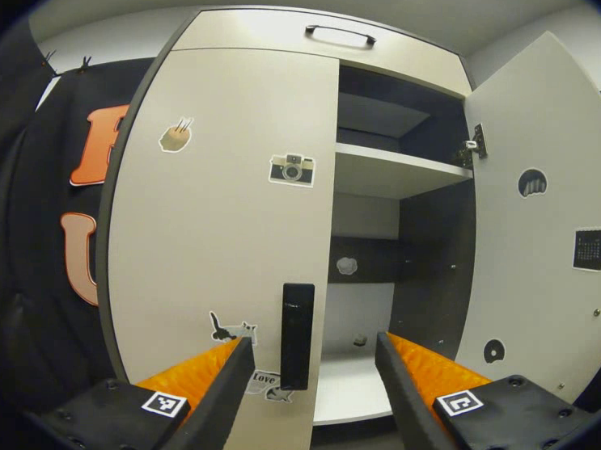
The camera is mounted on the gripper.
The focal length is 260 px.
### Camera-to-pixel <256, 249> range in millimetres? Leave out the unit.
255

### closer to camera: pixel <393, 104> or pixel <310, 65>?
pixel <310, 65>

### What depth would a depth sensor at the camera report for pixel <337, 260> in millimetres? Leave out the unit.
558

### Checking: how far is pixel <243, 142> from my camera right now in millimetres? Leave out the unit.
263

